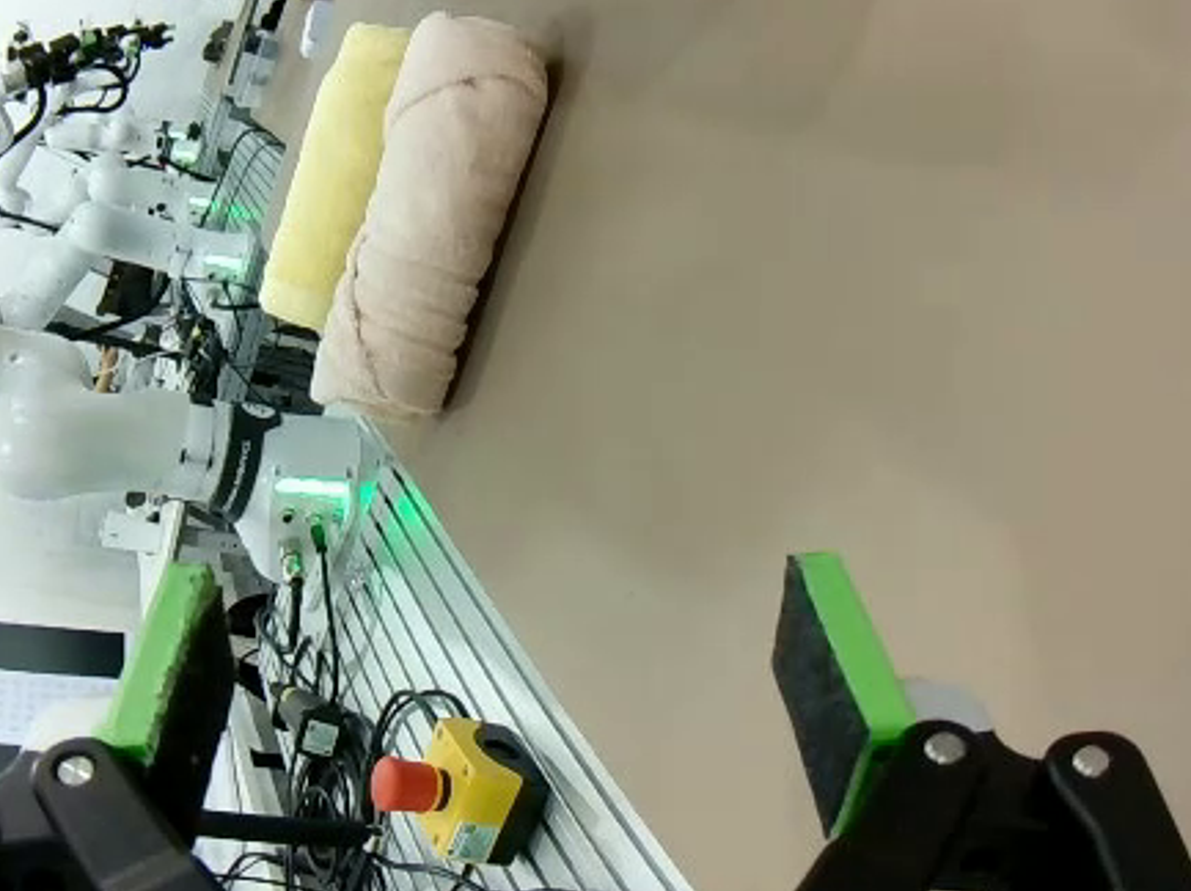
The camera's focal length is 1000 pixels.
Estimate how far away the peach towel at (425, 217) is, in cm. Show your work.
Actual size ≈ 7.0 cm
Endpoints: (371, 201), (500, 239)
Size in pixels = √((500 - 371)² + (239 - 201)²) = 134 px
Distance = focal length × actual size / size in pixels = 1000 × 7.0 / 134 = 52.2 cm
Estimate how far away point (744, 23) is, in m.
0.373
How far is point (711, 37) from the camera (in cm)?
39.0
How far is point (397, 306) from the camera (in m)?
0.496
